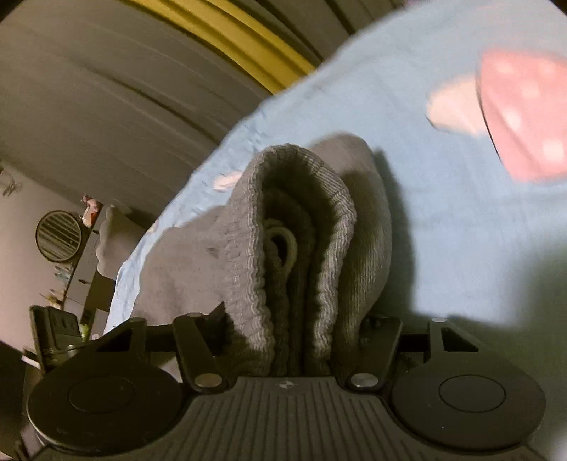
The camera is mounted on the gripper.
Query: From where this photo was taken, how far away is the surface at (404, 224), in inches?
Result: Close to 6.7 in.
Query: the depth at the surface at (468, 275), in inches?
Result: I'd say 4.9 in.
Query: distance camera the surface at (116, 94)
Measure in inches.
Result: It's roughly 38.0 in from the lens.
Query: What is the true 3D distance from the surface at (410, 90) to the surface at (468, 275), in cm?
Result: Straight line: 19.3 cm.
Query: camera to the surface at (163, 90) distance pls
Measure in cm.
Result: Looks like 100.8 cm.
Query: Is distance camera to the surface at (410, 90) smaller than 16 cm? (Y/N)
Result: N
